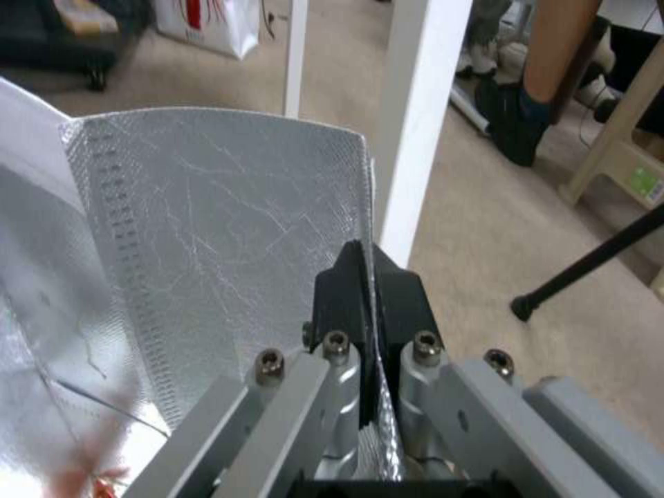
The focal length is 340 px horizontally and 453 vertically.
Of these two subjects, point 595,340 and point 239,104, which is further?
point 239,104

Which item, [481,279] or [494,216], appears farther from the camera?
[494,216]

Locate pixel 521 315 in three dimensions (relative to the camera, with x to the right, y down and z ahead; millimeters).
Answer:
(288, 73, 517)

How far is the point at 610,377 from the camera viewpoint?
1.579 feet

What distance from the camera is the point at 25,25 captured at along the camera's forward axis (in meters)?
0.748

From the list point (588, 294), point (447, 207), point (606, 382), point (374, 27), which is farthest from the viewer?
point (374, 27)

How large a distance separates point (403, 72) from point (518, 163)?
0.878 meters

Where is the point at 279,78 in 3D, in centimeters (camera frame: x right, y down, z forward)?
(-17.9, -41.9, 108.6)

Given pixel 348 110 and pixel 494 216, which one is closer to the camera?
pixel 494 216

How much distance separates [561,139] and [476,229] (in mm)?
747

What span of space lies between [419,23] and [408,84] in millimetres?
25

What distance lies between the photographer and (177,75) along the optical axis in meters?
0.935

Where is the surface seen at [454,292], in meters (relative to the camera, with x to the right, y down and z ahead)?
(0.191, 0.049, 0.538)

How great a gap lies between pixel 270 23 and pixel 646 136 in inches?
53.74

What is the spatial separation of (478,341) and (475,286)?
3.92 inches

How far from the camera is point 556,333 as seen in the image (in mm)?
518

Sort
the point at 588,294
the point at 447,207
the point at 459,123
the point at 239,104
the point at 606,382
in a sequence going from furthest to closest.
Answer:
the point at 459,123, the point at 239,104, the point at 447,207, the point at 588,294, the point at 606,382

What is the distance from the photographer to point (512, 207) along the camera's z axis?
763mm

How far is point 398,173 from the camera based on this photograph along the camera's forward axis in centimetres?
22.0

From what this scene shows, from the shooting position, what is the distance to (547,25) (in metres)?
0.829

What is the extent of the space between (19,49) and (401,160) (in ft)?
2.981

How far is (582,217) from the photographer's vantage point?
31.29 inches

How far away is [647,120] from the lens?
0.730 meters
